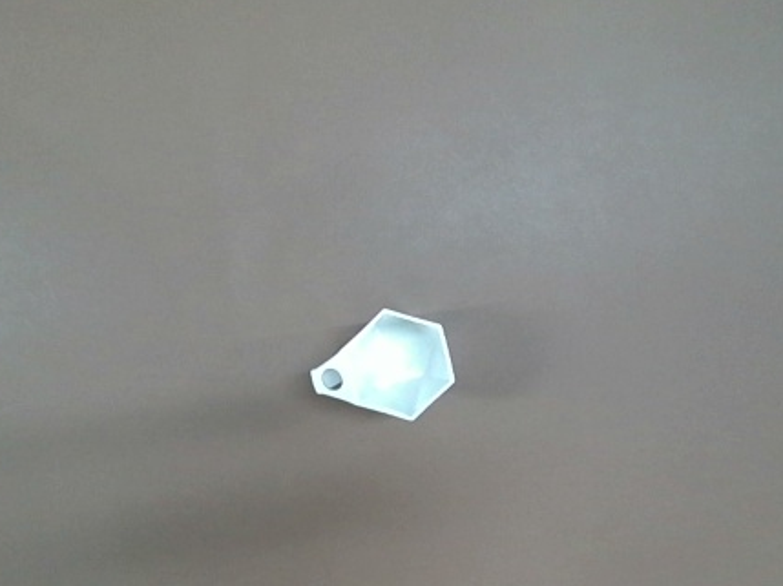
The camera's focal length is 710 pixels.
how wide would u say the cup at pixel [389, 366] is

3.9 inches

